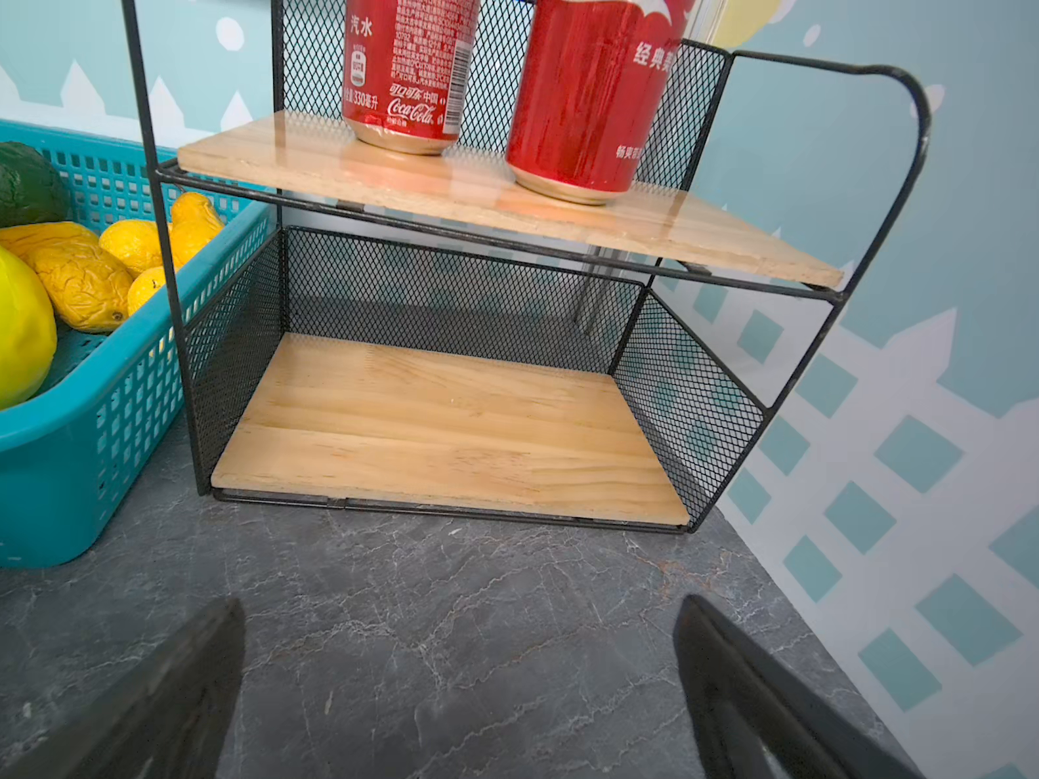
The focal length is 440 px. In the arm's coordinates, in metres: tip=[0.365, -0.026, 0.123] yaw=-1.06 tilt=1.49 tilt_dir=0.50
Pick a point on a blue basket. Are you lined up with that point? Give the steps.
Blue basket: at (43, 478)
Where the gripper would land if lowered straight down: below the picture
Error right in the picture ≈ -0.144 m
Error up in the picture ≈ 0.066 m
Picture right, in the arm's axes = (cos(yaw), sin(yaw)) = (cos(-1.06), sin(-1.06)) = (0.489, -0.872)
Picture up, in the arm's axes = (-sin(yaw), cos(yaw)) = (0.872, 0.489)
Move = error right * picture right + error up * picture up = -0.144 * (0.489, -0.872) + 0.066 * (0.872, 0.489) = (-0.013, 0.158) m
Target = tip + move = (0.365, -0.026) + (-0.013, 0.158) = (0.352, 0.132) m
Distance to move = sqrt((-0.013)^2 + 0.158^2) = 0.159 m
Lined up (within 0.02 m)? 0.159 >= 0.02, so no
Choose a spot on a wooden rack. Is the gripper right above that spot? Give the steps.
Wooden rack: at (447, 430)
Where the gripper would land if lowered straight down: below the picture
Error right in the picture ≈ 0.012 m
Error up in the picture ≈ 0.188 m
Picture right, in the arm's axes = (cos(yaw), sin(yaw)) = (cos(-1.06), sin(-1.06)) = (0.489, -0.872)
Picture up, in the arm's axes = (-sin(yaw), cos(yaw)) = (0.872, 0.489)
Move = error right * picture right + error up * picture up = 0.012 * (0.489, -0.872) + 0.188 * (0.872, 0.489) = (0.170, 0.081) m
Target = tip + move = (0.365, -0.026) + (0.170, 0.081) = (0.535, 0.055) m
Distance to move = sqrt(0.170^2 + 0.081^2) = 0.188 m
Lined up (within 0.02 m)? 0.188 >= 0.02, so no
